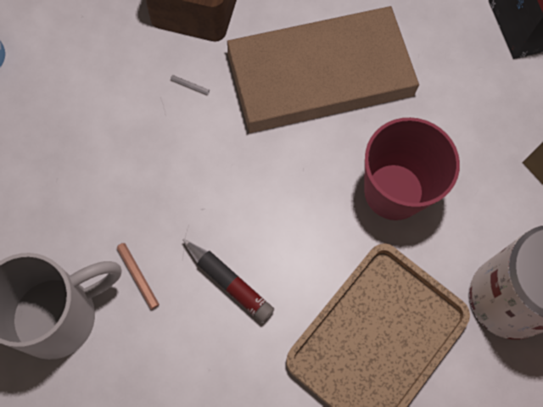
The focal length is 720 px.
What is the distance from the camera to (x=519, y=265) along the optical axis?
21.02 inches

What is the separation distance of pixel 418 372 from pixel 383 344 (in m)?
0.038

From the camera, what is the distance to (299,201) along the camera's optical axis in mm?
660

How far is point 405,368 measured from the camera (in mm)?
613

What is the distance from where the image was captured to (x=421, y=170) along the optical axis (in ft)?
2.149

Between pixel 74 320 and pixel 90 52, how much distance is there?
279 mm

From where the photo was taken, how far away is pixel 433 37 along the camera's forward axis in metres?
0.718

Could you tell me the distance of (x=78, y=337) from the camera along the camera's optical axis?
0.589 m

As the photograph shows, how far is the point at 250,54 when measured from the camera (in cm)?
67.8

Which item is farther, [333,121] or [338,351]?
[333,121]

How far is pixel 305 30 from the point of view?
68.7 cm

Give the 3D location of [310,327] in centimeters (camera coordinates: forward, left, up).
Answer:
(61.1, -3.3, -10.6)

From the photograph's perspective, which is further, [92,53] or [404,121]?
[92,53]

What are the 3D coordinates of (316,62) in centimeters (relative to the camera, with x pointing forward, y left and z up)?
(67.7, -4.3, 13.3)

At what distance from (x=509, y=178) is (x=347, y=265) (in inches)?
6.96

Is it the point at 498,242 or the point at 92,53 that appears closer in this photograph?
the point at 498,242

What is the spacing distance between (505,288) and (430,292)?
0.313ft

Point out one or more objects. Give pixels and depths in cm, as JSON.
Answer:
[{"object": "box", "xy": [321, 69], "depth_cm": 67.5}, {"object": "mug", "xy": [45, 303], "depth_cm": 62.0}]
